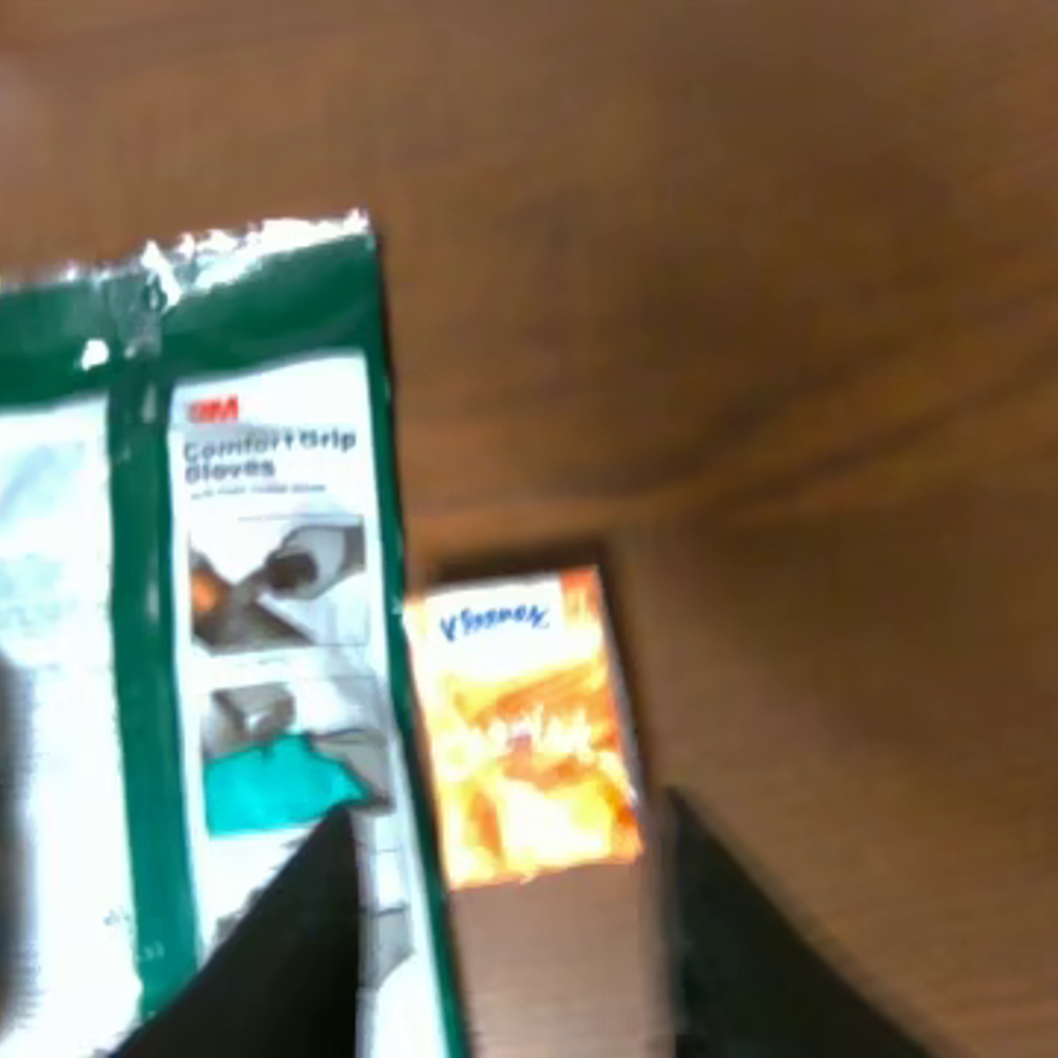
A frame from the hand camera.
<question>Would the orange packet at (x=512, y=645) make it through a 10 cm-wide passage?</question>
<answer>yes</answer>
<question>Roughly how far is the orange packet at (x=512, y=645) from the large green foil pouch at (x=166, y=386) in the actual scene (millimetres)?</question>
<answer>135 mm</answer>
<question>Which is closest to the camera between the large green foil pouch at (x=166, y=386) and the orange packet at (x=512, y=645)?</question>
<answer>the orange packet</answer>
